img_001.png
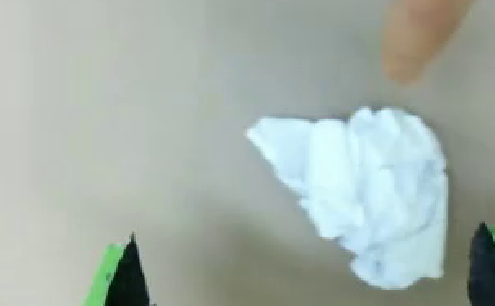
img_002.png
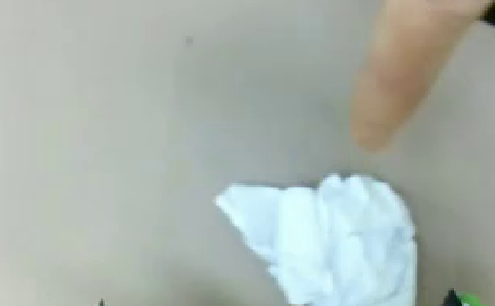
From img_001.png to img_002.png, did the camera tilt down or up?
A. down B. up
B

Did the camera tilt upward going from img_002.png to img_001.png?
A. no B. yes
A

